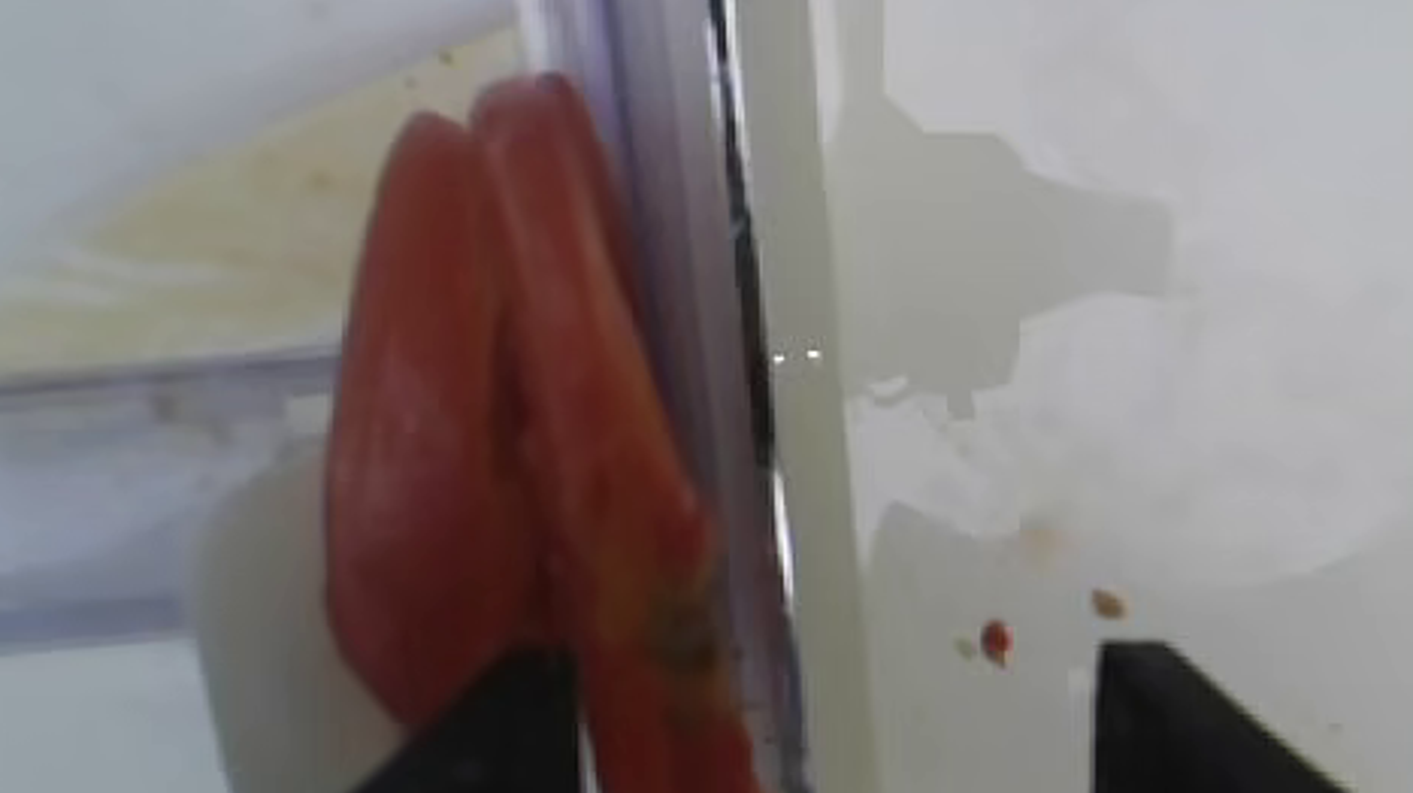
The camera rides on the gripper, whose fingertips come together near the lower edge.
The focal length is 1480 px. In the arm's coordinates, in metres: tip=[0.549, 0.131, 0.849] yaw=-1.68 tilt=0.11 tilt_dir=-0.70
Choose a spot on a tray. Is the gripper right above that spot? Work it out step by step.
Tray: at (1281, 331)
Going straight down, the gripper lands at: (801, 486)
Offset right in the image ≈ 0.058 m
Offset up in the image ≈ 0.018 m
Image right, in the arm's axes = (cos(yaw), sin(yaw)) = (cos(-1.68), sin(-1.68)) = (-0.109, -0.994)
Image up, in the arm's axes = (-sin(yaw), cos(yaw)) = (0.994, -0.109)
Move = offset right × image right + offset up × image up = 0.058 × (-0.109, -0.994) + 0.018 × (0.994, -0.109) = (0.012, -0.060) m
Goal = tip + move = (0.549, 0.131) + (0.012, -0.060) = (0.561, 0.071) m
Distance to move = √(0.012² + (-0.060)²) = 0.061 m
Lined up (within 0.02 m)? 0.061 ≥ 0.02, so no
